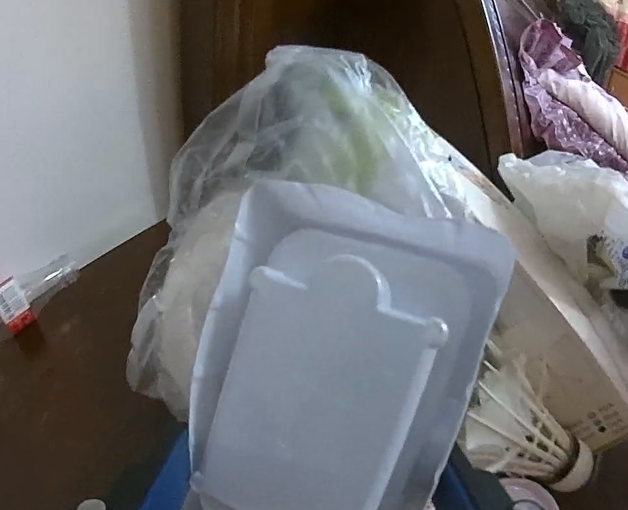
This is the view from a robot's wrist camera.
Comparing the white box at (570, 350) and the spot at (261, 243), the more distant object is the white box at (570, 350).
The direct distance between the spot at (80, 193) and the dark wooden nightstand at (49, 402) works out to 132 mm.
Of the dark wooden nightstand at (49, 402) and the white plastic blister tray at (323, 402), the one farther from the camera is the dark wooden nightstand.
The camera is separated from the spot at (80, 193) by 223 mm.
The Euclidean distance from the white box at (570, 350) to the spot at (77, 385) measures 232 mm.
